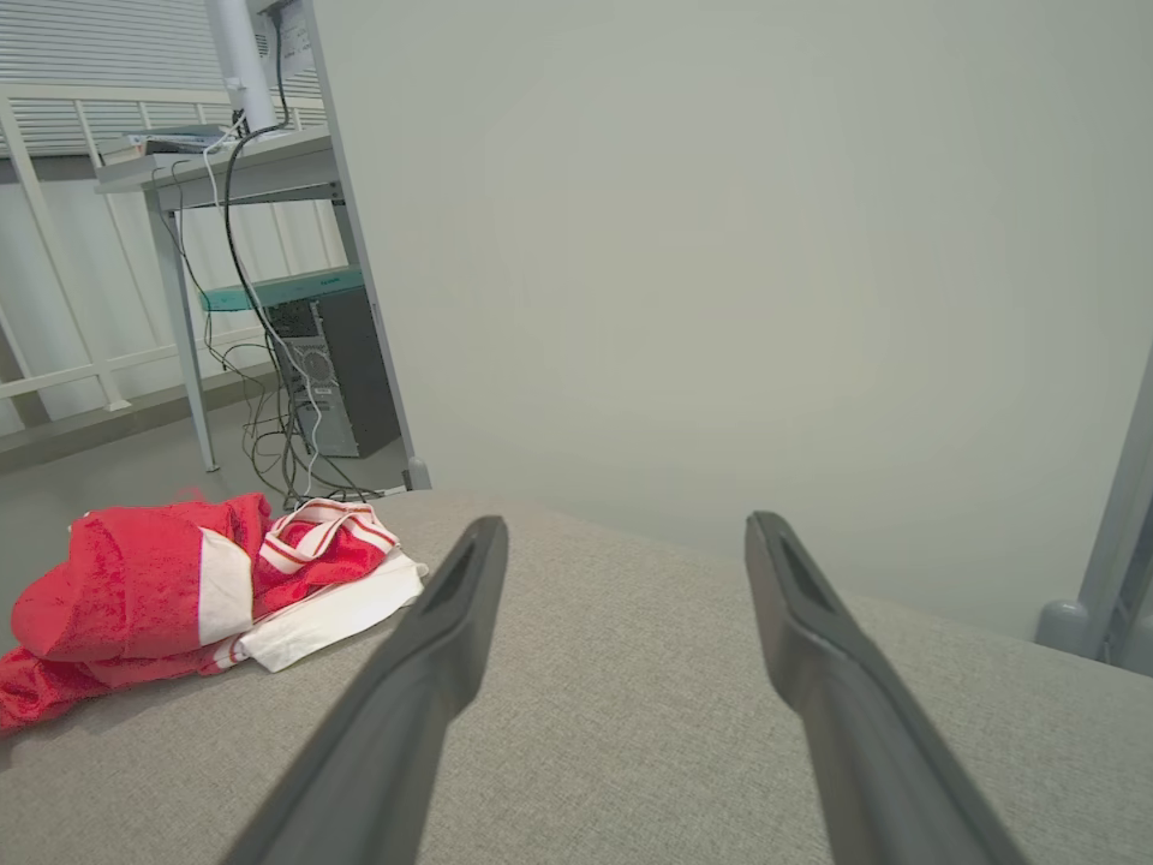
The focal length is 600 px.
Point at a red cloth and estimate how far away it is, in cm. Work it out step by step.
Pixel: (174, 572)
Endpoints: (128, 509), (178, 676)
Size in the image = √((178 - 128)² + (676 - 509)²) = 174 px
True size ≈ 10.1 cm
Distance = focal length × true size / size in the image = 600 × 10.1 / 174 = 34.8 cm
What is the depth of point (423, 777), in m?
0.07
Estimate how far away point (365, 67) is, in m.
0.78
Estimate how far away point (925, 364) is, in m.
0.55
